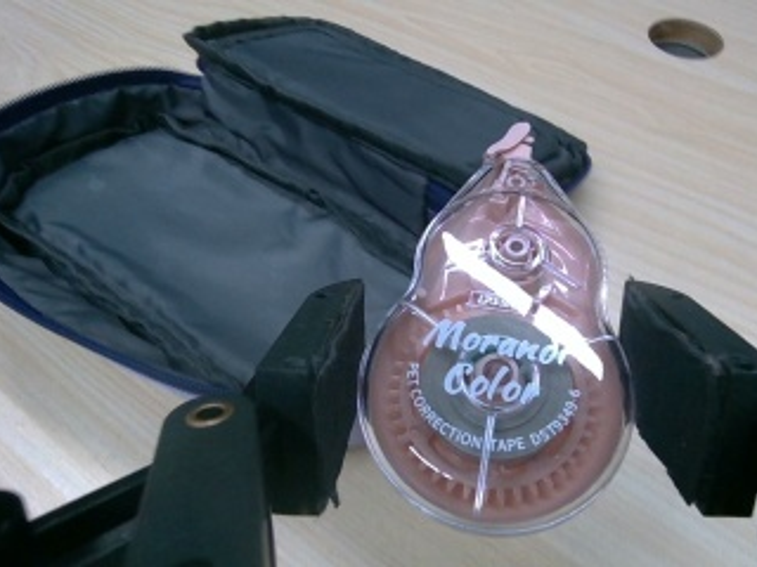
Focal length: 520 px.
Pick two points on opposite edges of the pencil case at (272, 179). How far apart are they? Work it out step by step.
Real size ≈ 22.9 cm
Edge pixels: (1, 301), (476, 88)
Size in the image = √((476 - 1)² + (301 - 88)²) = 521 px
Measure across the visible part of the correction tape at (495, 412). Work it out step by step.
Real size ≈ 4.2 cm
Edge pixels: (362, 364), (604, 309)
Size in the image = √((604 - 362)² + (364 - 309)²) = 248 px
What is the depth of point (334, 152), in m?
0.24
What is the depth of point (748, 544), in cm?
17.3
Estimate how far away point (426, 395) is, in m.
0.08
